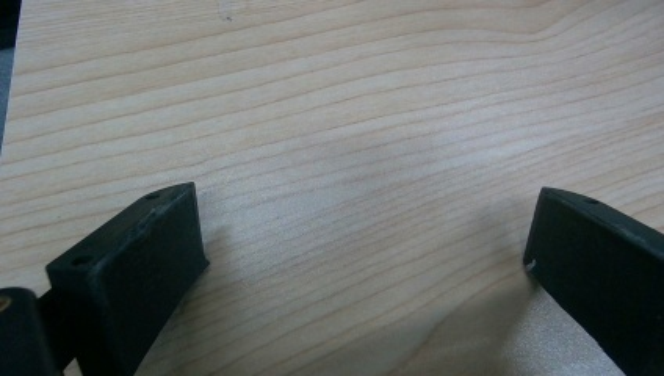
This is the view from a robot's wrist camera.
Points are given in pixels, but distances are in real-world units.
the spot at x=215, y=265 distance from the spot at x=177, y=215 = 2.9 cm.
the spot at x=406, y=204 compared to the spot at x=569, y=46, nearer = The spot at x=406, y=204.
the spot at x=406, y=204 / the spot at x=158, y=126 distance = 8.9 cm.
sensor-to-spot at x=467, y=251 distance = 10.0 cm.
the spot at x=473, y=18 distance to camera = 14.1 cm.
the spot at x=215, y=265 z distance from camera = 9.9 cm.
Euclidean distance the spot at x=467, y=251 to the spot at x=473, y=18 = 10.0 cm.
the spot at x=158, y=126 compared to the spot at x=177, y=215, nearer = The spot at x=177, y=215.
